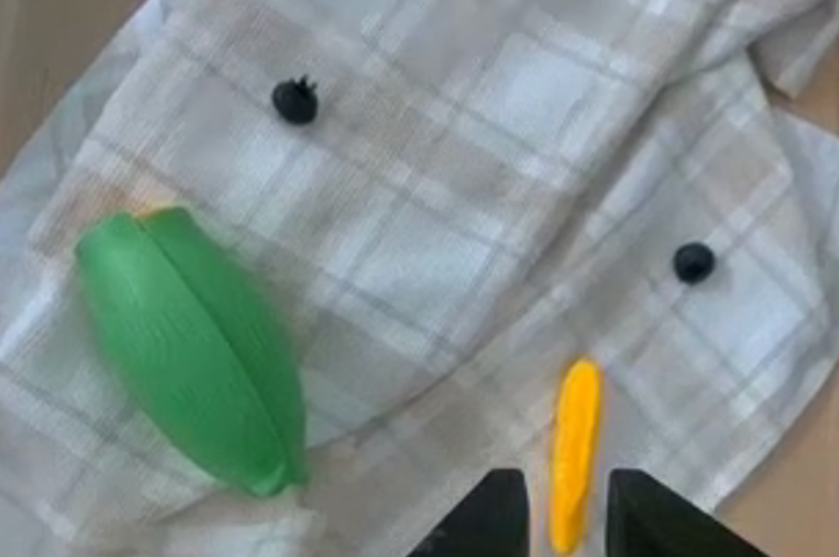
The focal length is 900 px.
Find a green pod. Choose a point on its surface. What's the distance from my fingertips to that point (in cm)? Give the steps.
Where the fingertips would meet: at (582, 517), depth ~ 11.0 cm
Green pod: at (191, 351), depth ~ 24.1 cm
Forward = object depth - fingertip depth = 24.1 - 11.0 = 13.1 cm
Right of the fingertips ~ -9.3 cm
Down from the fingertips ~ -2.2 cm
Distance = sqrt(forward**2 + right**2 + down**2) = sqrt(13.1**2 + (-9.3)**2 + (-2.2)**2) = 16.2 cm
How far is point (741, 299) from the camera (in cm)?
33.3
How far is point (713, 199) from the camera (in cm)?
33.7
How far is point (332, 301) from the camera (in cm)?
28.7
